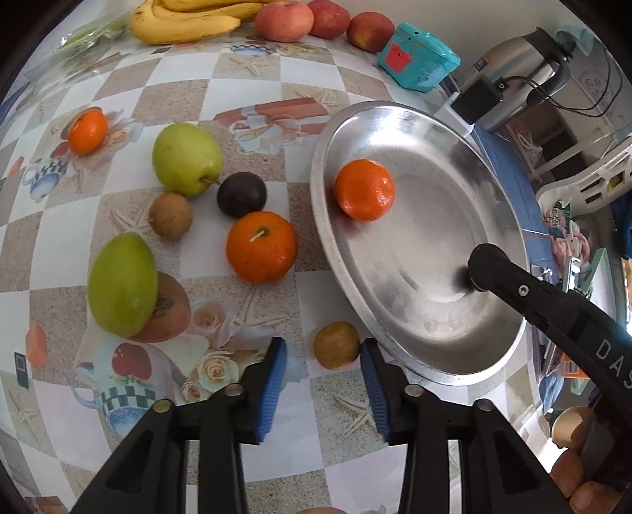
Q1. Measure point 436,344 to point 153,380, straight line. [centimetres] Leave out the unit.
A1. 18.4

Q2. From this vantage point, how far off is point 134,283 (centimetres)? Leave out the unit.
A2. 8.5

Q3. I want the depth gap: how far behind point 153,380 is point 436,344 (centimetres)? Leave out the unit.
A3. 5.7

Q4. What's the range from the camera to point 315,342 (centimetres)? Leave out the unit.
A4. 12.4

Q5. quick check: point 285,229 or point 243,75 closer to cam?
A5. point 285,229

Q6. Say the depth of point 146,352. [centimetres] Leave out the unit.
A6. 10.0

Q7. how far away is point 134,283 from point 243,75
[centimetres] Leave out the unit.
A7. 20.7

Q8. Next, the distance between point 285,229 and point 315,342. [centimetres] Leave out the unit.
A8. 6.0

